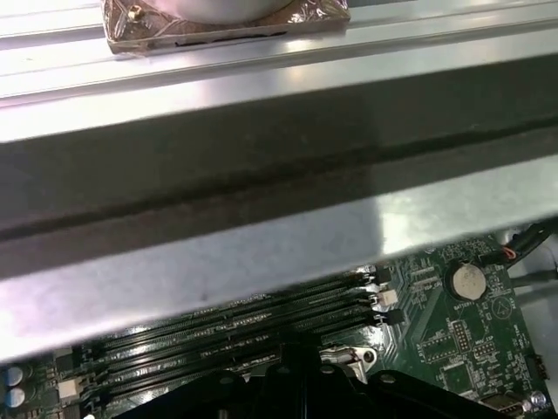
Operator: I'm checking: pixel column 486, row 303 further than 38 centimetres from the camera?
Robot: nope
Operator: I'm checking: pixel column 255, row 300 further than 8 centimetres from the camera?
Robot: yep
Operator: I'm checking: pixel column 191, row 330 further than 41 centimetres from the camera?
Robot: nope
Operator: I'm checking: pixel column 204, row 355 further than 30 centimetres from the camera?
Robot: nope
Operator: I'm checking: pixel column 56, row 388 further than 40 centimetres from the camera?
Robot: nope
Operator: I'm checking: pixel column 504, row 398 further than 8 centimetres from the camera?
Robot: yep
